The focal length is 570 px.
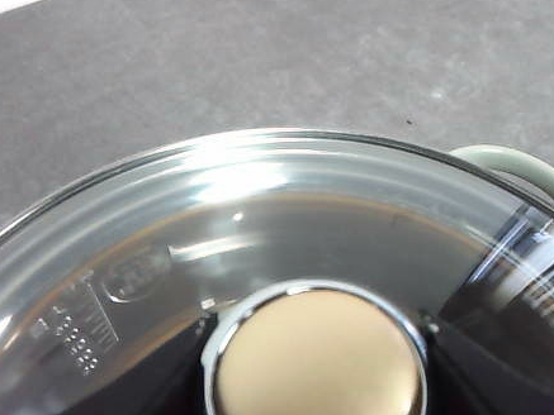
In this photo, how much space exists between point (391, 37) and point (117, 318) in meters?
0.38

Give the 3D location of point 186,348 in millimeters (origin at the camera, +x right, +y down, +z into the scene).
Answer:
(-17, 27, 113)

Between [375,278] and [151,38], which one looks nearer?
[375,278]

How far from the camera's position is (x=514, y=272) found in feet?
0.53

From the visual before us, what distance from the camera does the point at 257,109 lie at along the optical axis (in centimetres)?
42.7

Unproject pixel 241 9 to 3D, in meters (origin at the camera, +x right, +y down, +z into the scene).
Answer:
(-0.030, -0.170, 0.501)

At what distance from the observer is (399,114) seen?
1.387ft

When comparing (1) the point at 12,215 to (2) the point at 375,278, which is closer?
(2) the point at 375,278

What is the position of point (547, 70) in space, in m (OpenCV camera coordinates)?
(0.215, -0.110, 0.449)

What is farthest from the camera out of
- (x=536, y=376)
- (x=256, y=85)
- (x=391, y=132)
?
(x=256, y=85)

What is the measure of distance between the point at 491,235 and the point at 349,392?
87 millimetres

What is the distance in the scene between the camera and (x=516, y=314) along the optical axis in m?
0.16

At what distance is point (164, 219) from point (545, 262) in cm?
11.2

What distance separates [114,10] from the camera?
500 mm

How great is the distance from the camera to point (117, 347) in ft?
0.54

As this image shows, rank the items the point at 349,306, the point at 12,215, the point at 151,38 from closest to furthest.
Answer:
the point at 349,306 → the point at 12,215 → the point at 151,38

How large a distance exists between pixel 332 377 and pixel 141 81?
385 mm

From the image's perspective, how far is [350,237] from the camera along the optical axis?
174 mm

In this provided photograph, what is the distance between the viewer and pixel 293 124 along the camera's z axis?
418mm

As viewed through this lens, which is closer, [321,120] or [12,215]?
[12,215]

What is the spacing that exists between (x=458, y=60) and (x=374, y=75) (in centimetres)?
7.2

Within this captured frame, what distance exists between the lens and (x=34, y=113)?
16.81 inches
